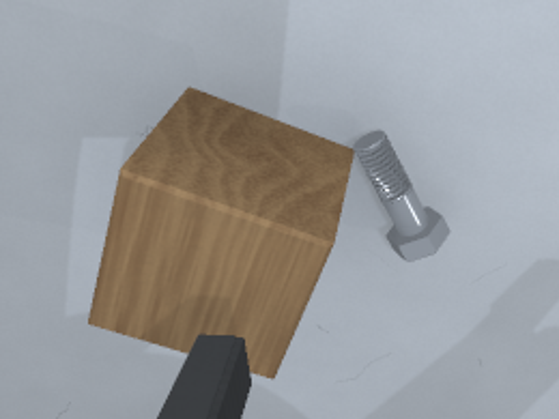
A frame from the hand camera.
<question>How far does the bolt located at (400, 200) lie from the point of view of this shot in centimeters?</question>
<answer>14.1 cm</answer>
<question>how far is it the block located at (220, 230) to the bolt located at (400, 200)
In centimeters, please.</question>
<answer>4.2 cm</answer>
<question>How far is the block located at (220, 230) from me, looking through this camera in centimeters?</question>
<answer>11.9 cm</answer>
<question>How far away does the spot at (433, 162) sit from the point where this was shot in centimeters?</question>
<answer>14.5 cm</answer>
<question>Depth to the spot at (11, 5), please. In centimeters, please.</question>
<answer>14.6 cm</answer>
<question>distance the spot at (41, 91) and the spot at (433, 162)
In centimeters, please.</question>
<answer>8.6 cm</answer>
